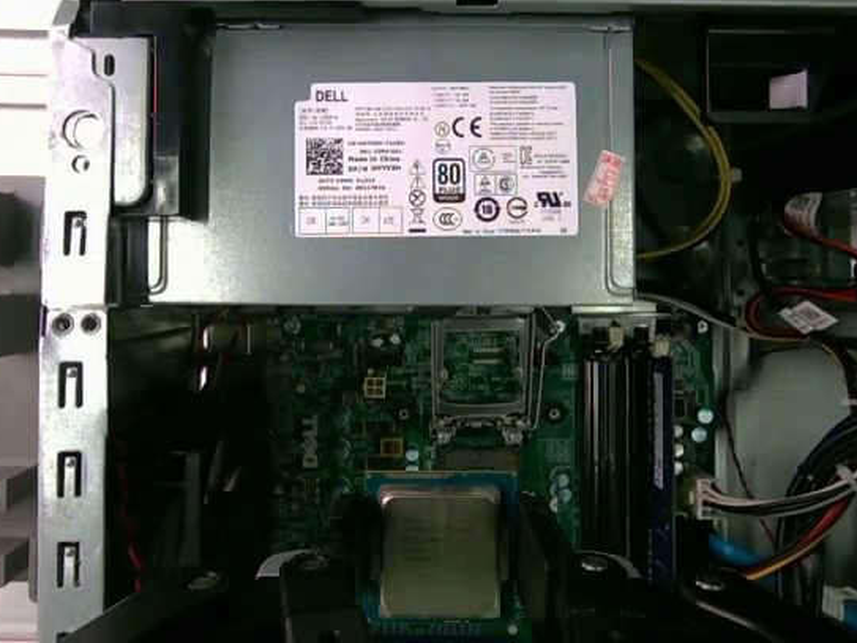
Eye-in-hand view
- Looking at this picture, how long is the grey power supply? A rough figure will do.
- 5 inches
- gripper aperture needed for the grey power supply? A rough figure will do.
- 3 inches
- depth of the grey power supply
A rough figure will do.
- 7 inches
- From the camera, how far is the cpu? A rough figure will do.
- 6 inches
